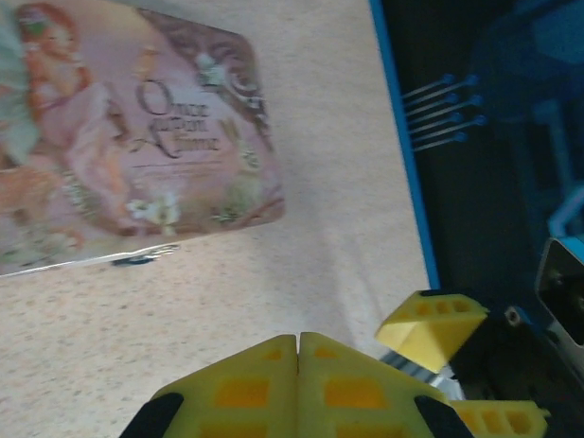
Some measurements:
(1) How far is the box at (132, 133) from where the picture was taken (cm)? Just the number.
Solution: 26
(2) How far does point (520, 224) lie from the point of view of this shot (cm)? Just the number.
Solution: 63
(3) How far into the scene is point (358, 168), counting from the camera (cm)? Just the number.
Solution: 59
